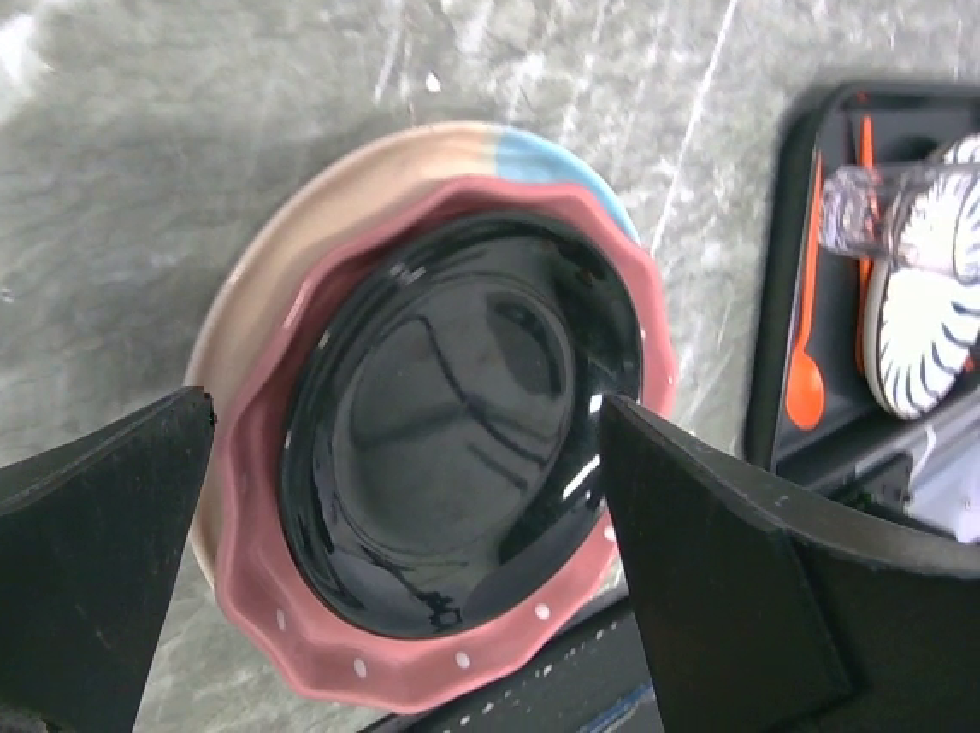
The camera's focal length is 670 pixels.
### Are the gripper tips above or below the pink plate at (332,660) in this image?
In the image, the gripper tips are above the pink plate at (332,660).

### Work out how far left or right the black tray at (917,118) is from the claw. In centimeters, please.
The TCP must translate sideways to align with the black tray at (917,118), by 31.2 cm right.

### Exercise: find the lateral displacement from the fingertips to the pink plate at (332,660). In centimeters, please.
Measured sideways from the fingers, the position of the pink plate at (332,660) is 2.7 cm left.

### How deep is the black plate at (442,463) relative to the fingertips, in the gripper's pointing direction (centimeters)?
The black plate at (442,463) lies ahead of the gripper tips, along the gripper axis, by 2.9 cm.

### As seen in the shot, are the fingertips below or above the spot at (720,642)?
The fingertips appear above the spot at (720,642) in the shot.

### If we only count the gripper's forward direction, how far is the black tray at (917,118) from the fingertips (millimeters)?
The axial distance from the jaws to the black tray at (917,118) is 293 mm.

